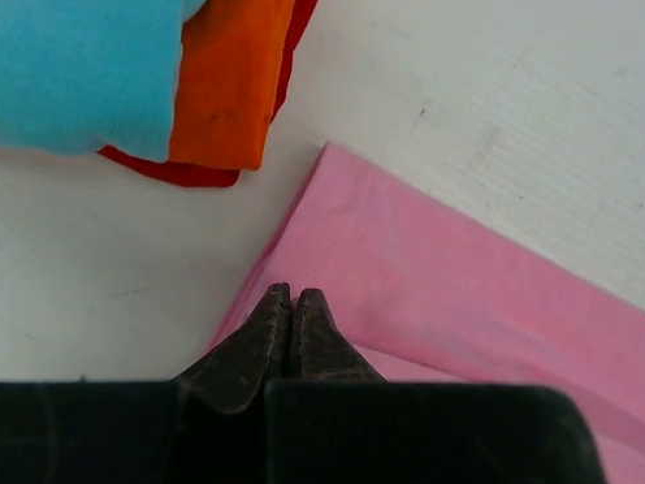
Does the spot at pixel (141,70) appear deeper in the image than the spot at pixel (193,55)? -> no
Compare the spot at pixel (118,122) with the spot at pixel (630,154): which one is closer to the camera? -> spot at pixel (118,122)
What depth does the camera see the spot at pixel (8,247) at (centimetres)? A rough figure will do. -> 20
the depth at the spot at pixel (216,316) (centimetres)? A rough figure will do. -> 21
